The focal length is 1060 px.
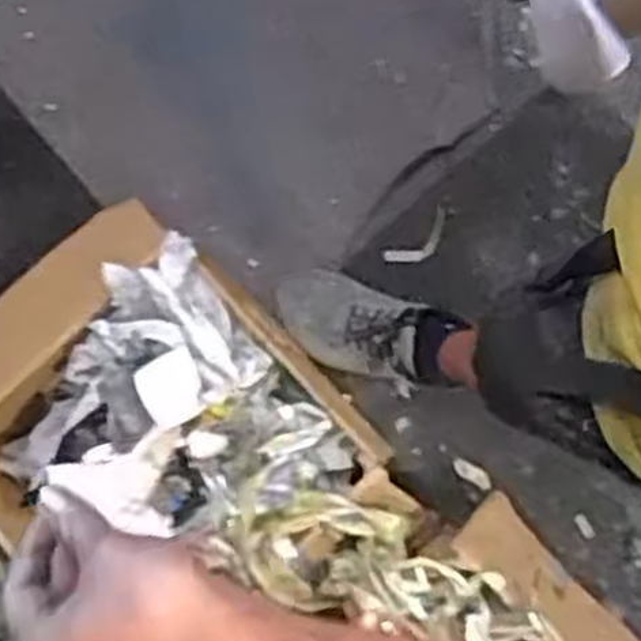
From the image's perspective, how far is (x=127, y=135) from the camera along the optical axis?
4.776ft

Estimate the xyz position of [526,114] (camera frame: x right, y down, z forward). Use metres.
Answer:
(0.275, -0.275, 1.389)

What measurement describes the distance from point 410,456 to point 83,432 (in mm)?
434

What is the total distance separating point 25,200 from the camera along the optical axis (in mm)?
1460

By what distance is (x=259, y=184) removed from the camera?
4.760 ft

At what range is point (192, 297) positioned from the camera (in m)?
1.221

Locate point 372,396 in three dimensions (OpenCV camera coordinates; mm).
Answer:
(70, 97, 1422)

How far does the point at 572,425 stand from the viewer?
68.6 centimetres

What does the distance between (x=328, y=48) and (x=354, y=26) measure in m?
0.047

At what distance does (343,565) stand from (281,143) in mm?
573

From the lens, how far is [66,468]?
114.9cm

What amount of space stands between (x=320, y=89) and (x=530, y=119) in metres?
0.293

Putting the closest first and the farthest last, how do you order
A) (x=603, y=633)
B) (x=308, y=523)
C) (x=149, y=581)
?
(x=149, y=581) → (x=308, y=523) → (x=603, y=633)

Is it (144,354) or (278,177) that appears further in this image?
(278,177)

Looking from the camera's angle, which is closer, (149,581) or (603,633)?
(149,581)

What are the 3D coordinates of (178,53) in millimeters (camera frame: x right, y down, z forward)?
(-197, -373, 1481)

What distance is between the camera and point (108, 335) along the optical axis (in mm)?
1202

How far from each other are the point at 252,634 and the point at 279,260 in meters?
0.965

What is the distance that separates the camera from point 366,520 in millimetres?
1184

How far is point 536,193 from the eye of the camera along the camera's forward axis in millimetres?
1379

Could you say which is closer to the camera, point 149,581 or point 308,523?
point 149,581

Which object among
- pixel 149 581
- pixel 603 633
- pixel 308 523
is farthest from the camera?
pixel 603 633

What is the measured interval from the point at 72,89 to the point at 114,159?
0.401 ft
